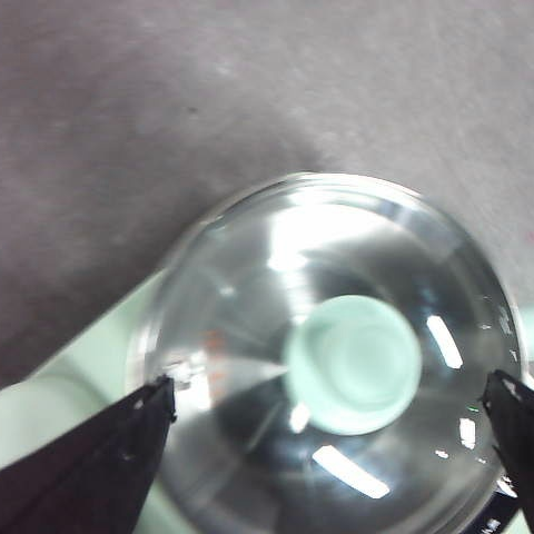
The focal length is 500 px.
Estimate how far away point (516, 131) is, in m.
0.41
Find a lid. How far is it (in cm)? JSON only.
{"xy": [328, 325], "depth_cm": 17.2}
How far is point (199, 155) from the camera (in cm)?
35.4
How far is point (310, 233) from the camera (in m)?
0.21
